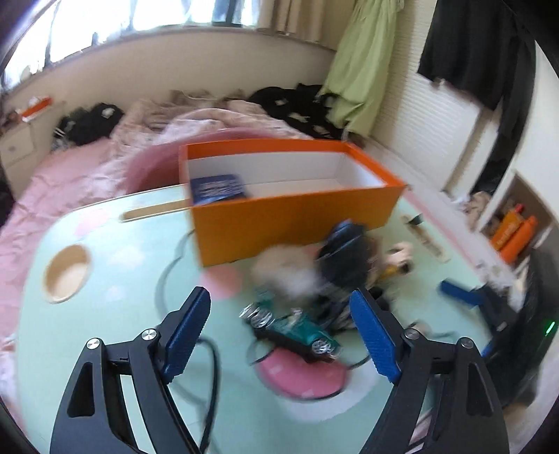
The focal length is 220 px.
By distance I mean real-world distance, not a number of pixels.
**Please give distance of the point at (277, 104) from the point at (193, 334).**
around 134.7 cm

**Please give distance of the point at (191, 133) from the point at (390, 340).**
around 63.8 cm

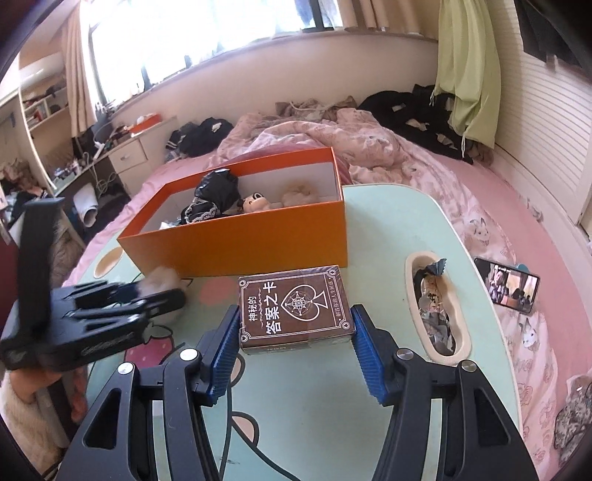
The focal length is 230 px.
**Please give distance of the point at (278, 365) from the point at (207, 384).**
around 9.0 cm

**Please give distance of the point at (484, 327) from the point at (246, 248).**
around 20.4 cm

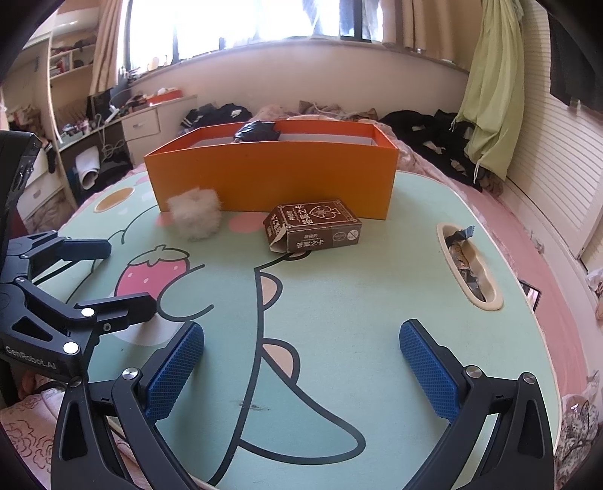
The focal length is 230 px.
**Please give distance of the point at (413, 328) from the point at (386, 277).**
around 5.4 cm

**Please give distance of the point at (322, 455) from the point at (201, 269).**
around 13.8 cm

